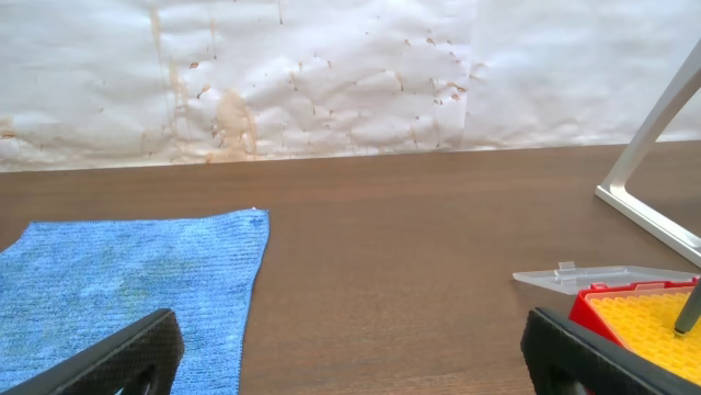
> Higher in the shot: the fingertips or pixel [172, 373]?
The fingertips
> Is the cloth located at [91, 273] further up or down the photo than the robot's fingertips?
Up
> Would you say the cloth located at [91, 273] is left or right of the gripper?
Left
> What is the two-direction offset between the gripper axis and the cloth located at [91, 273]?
Left 27.5 cm / down 15.8 cm
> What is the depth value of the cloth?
36.4 cm
